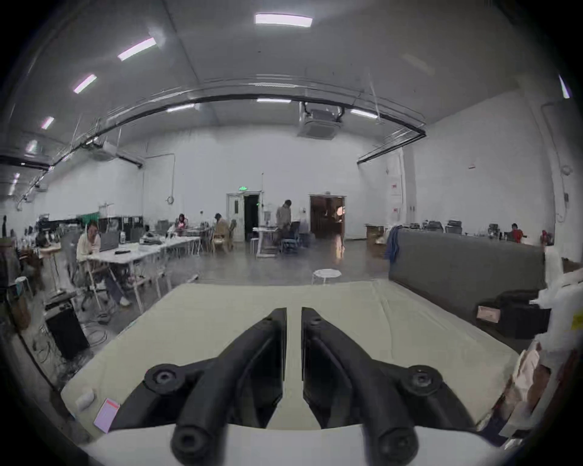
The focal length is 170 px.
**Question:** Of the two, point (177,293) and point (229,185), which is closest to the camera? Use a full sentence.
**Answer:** Point (177,293) and point (229,185) differ in depth, and the closer of them is point (177,293).

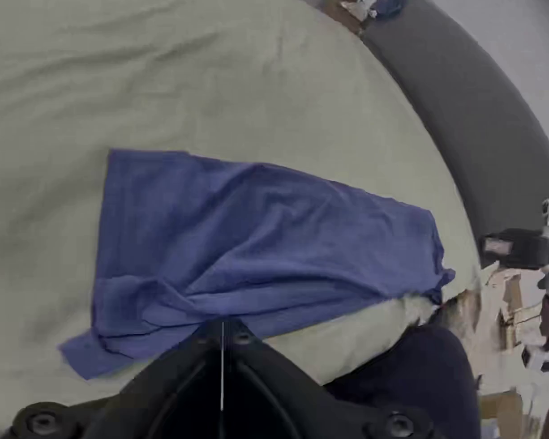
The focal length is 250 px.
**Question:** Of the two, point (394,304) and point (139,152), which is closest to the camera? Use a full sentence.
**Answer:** Point (394,304) and point (139,152) differ in depth, and the closer of them is point (139,152).

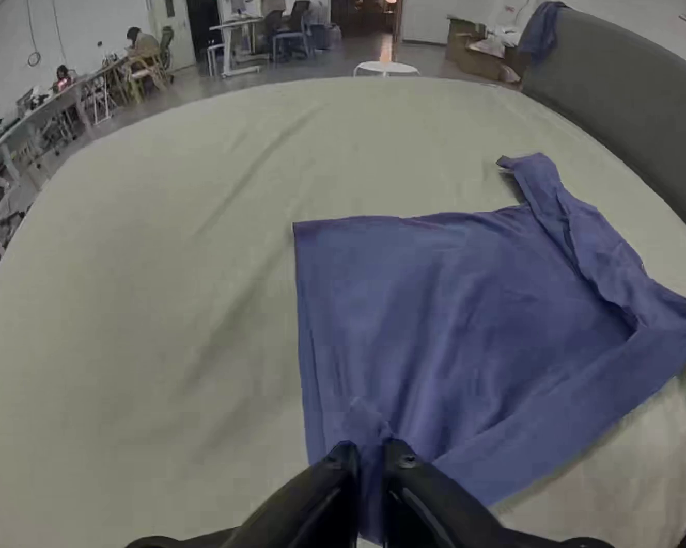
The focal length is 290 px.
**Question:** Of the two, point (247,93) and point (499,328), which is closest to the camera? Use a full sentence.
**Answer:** Point (247,93) and point (499,328) differ in depth, and the closer of them is point (499,328).

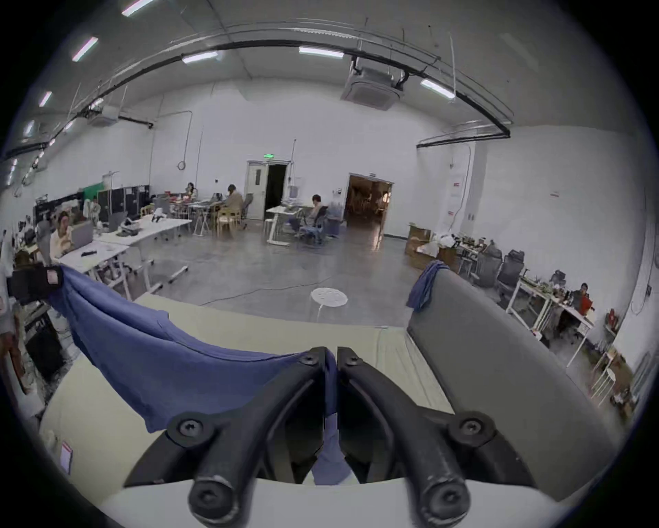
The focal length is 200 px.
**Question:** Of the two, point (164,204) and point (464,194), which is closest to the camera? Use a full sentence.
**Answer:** Point (164,204) and point (464,194) differ in depth, and the closer of them is point (164,204).

